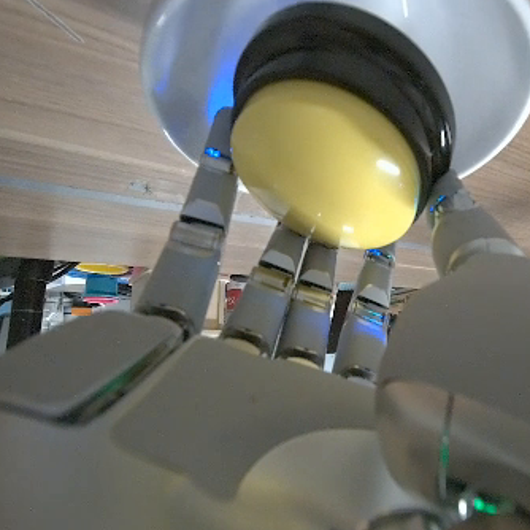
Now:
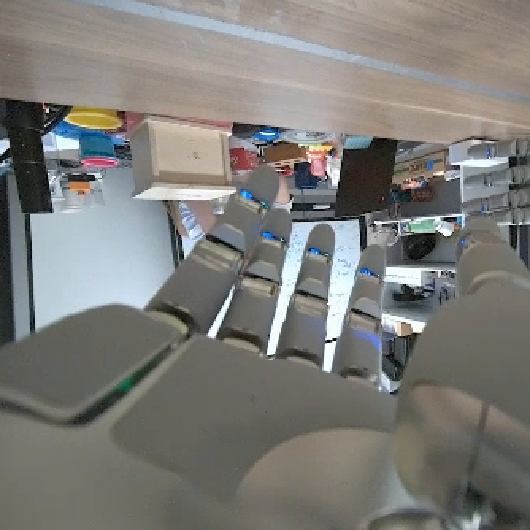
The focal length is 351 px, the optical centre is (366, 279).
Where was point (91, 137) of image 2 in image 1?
[97, 278]
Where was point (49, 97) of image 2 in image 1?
[62, 256]
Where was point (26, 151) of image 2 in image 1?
[26, 300]
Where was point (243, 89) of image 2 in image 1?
[240, 253]
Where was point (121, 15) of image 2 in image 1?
[134, 207]
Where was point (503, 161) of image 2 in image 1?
hidden
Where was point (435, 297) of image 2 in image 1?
hidden
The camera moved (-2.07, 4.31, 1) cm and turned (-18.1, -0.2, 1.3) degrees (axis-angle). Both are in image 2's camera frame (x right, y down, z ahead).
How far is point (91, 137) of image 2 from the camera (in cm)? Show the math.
In image 1: (97, 278)
Lens distortion: small, but non-square pixels can throw off triangulation
Depth ≈ 72.7 cm
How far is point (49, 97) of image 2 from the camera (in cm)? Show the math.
In image 1: (62, 256)
Lens distortion: small, but non-square pixels can throw off triangulation
Depth ≈ 43.8 cm
